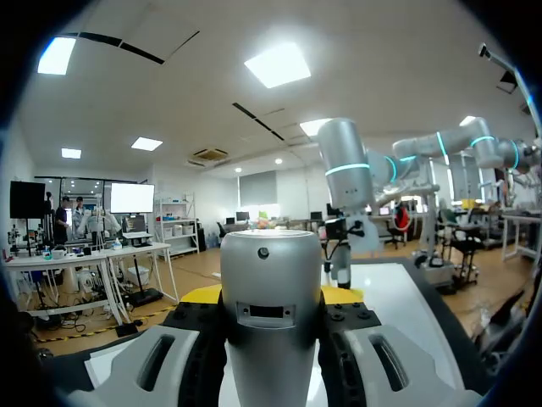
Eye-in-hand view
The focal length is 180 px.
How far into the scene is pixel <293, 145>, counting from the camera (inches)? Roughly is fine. 163 in
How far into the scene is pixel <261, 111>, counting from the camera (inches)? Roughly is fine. 101 in
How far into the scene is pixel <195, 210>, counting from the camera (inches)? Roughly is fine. 190 in
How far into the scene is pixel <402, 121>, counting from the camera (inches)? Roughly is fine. 101 in
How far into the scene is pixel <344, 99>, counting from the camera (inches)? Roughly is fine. 88 in
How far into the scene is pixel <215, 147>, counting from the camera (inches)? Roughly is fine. 151 in
